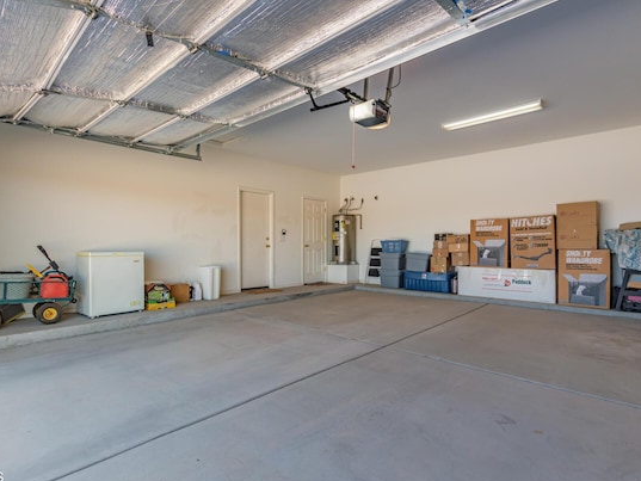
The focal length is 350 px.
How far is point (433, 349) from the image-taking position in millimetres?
3679

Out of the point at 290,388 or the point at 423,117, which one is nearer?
the point at 290,388

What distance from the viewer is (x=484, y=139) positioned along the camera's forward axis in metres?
6.20

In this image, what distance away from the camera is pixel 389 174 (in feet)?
27.8

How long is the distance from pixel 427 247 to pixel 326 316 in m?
3.65

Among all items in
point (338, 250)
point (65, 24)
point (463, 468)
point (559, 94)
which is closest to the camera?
point (463, 468)

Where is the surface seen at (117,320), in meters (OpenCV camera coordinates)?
(-2.66, 1.05, 4.36)

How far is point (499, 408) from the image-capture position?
2.41m

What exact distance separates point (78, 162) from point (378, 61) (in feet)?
14.6

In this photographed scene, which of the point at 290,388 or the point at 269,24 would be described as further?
the point at 290,388

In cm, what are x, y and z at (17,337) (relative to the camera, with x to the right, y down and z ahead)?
(-333, 106, 359)

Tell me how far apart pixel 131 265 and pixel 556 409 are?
4.90m

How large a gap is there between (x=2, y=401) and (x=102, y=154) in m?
3.79

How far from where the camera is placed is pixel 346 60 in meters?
2.74

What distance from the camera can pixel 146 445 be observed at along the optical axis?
1.86 m

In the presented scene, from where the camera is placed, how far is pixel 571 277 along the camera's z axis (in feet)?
19.5

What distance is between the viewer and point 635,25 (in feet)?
9.90

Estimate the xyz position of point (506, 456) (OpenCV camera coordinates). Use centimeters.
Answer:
(98, 115, 188)

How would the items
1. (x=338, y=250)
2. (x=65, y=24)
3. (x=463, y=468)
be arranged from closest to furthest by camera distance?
(x=463, y=468) < (x=65, y=24) < (x=338, y=250)

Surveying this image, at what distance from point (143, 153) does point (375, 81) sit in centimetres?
385

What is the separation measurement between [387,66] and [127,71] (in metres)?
2.08

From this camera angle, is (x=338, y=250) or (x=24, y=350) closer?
(x=24, y=350)

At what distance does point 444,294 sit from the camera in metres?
7.06
